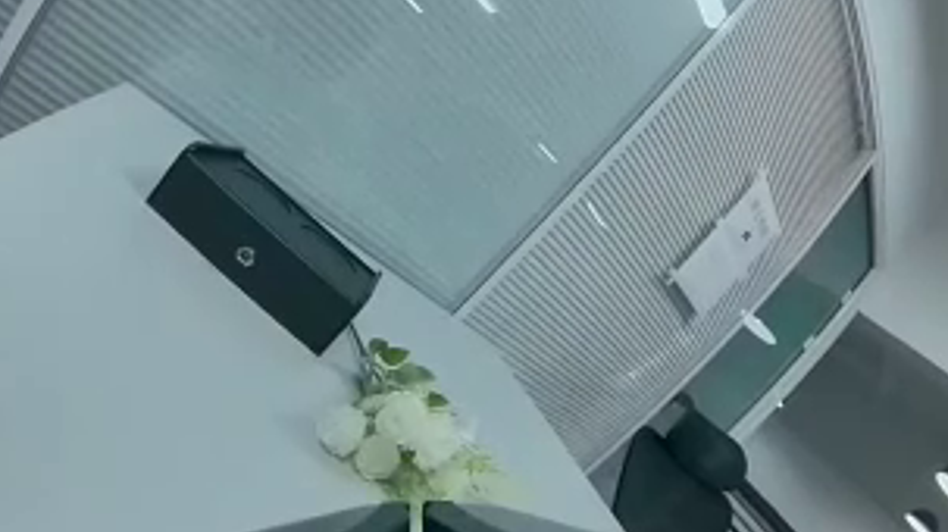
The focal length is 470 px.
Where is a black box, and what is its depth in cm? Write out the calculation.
Location: (211, 195)
Edge pixels: (176, 161), (352, 320)
Size in the image = √((352 − 176)² + (320 − 161)²) = 237 px
Real size ≈ 23.8 cm
Distance = focal length × real size ÷ size in the image = 470 × 23.8 ÷ 237 = 47.2 cm
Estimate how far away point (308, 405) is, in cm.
38.8
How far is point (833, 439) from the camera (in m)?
2.146
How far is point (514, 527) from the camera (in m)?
0.091
